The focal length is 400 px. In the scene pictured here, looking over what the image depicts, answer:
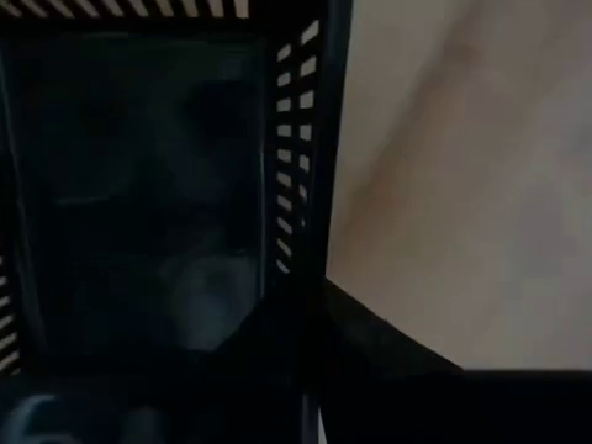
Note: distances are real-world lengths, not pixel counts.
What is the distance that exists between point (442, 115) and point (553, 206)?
55 mm

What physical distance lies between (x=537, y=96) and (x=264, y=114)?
0.299 ft

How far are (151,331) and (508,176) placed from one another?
0.472 ft

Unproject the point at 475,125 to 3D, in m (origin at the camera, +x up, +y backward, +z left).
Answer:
(0.033, -0.139, -0.060)

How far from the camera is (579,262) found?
0.157 m

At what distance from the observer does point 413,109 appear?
0.443 feet

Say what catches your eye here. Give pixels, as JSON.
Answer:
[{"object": "black mesh basket", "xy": [130, 185]}]

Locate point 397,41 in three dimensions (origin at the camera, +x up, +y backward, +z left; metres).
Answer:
(0.057, -0.129, -0.032)

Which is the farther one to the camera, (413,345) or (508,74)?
(508,74)

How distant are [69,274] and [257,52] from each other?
10.5cm

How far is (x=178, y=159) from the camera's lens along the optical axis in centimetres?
13.6

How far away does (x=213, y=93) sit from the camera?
13.1 centimetres

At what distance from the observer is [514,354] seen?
16.6cm

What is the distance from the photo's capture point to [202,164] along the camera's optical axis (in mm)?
137

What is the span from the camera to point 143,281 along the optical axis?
0.482 ft

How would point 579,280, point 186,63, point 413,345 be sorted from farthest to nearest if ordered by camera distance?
1. point 579,280
2. point 186,63
3. point 413,345

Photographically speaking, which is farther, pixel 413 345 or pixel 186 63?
pixel 186 63

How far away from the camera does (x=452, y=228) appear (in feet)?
0.484
